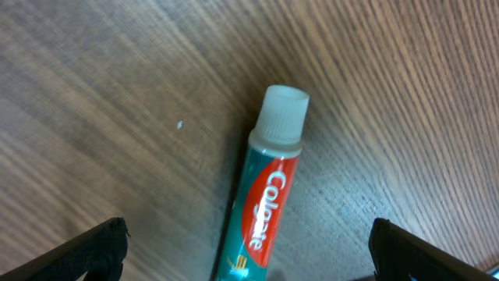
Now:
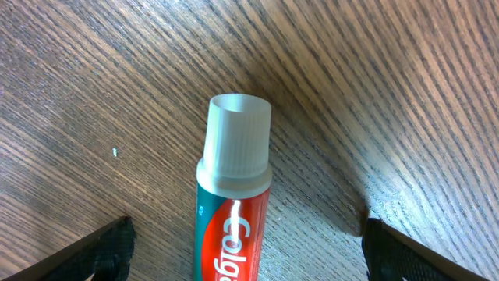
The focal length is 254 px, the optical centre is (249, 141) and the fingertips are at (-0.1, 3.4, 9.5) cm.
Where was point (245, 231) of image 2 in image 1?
[282, 184]
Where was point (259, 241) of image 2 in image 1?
[286, 195]
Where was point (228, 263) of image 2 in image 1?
[265, 208]
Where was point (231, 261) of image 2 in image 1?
[268, 206]
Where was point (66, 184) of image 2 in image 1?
[135, 149]
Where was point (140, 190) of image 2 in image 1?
[194, 156]
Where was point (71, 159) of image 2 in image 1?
[143, 129]
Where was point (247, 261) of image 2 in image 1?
[278, 207]
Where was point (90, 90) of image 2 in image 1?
[171, 76]
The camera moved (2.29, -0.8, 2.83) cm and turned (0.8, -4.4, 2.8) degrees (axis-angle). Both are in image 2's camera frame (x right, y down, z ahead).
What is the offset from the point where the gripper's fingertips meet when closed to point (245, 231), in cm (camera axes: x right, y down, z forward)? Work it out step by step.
Same point in image 1: (282, 184)
Lens distortion: small
Without the rotation = (282, 184) rotated by (-0.8, 4.4, -2.8) degrees = (304, 186)
Shift in x = 304 − 245 = 59 px
Pixels from centre = 304 − 249 = 55 px
Depth = (focal length × move right − pixels from centre × move ahead) / shift = (254 × 2.29 − 55 × 2.83) / 59 = (581.66 − 155.65) / 59 = 426.01 / 59 = 7.2 cm
Right of the camera = (x − centre x) × depth / focal length = (245 − 249) × 7.2 / 254 = -0.1 cm
Down from the camera = (y − centre y) × depth / focal length = (231 − 141) × 7.2 / 254 = 2.6 cm
From the fingertips = (right, down, depth) − fingertips = (-0.1, 2.6, 7.2) − (-0.1, 3.4, 9.5) = (0.0, -0.8, -2.3) cm
Would closing now pinch that exact spot? maybe
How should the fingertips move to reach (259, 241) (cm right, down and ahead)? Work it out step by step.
Same point in image 1: (286, 195)
Lens distortion: small
Without the rotation = (286, 195) rotated by (-0.8, 4.4, -2.8) degrees = (309, 197)
Shift in x = 309 − 259 = 50 px
Pixels from centre = 309 − 249 = 60 px
Depth = (focal length × move right − pixels from centre × move ahead) / shift = (254 × 2.29 − 60 × 2.83) / 50 = (581.66 − 169.8) / 50 = 411.86 / 50 = 8.2 cm
Right of the camera = (x − centre x) × depth / focal length = (259 − 249) × 8.2 / 254 = 0.3 cm
Down from the camera = (y − centre y) × depth / focal length = (241 − 141) × 8.2 / 254 = 3.2 cm
From the fingertips = (right, down, depth) − fingertips = (0.3, 3.2, 8.2) − (-0.1, 3.4, 9.5) = (0.4, -0.2, -1.3) cm
Would closing now pinch that exact spot? yes
